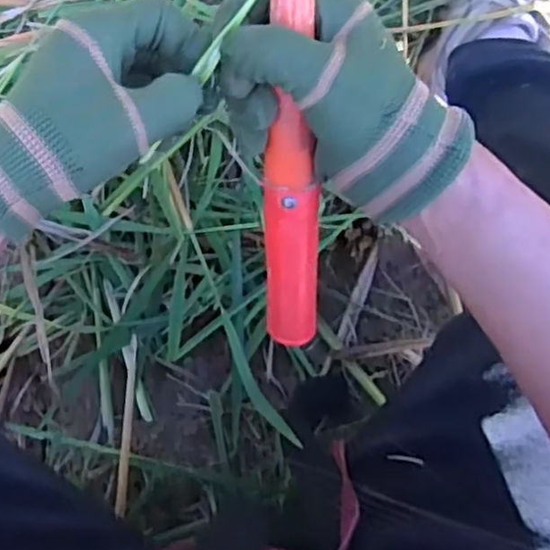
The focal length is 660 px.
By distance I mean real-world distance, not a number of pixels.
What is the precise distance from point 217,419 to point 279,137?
1.146ft

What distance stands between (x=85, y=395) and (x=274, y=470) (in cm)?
19.1

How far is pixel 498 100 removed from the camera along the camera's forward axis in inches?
21.34

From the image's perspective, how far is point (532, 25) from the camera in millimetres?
597

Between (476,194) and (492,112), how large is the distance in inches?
10.94

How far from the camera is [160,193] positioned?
547mm

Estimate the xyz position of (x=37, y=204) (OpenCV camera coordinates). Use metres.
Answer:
(-0.095, -0.028, 0.248)

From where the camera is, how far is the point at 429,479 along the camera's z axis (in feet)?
1.370

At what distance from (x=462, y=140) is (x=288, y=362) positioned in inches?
14.60

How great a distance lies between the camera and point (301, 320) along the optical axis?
38.0cm

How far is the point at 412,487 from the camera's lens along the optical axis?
42.3 centimetres

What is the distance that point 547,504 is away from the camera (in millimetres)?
378

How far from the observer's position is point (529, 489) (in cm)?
38.2

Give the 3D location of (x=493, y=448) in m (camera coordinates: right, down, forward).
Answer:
(0.104, 0.084, 0.390)

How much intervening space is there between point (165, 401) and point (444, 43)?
0.420m

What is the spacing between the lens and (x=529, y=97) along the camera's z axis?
52.0 cm

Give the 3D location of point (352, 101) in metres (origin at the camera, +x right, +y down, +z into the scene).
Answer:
(0.028, -0.068, 0.260)
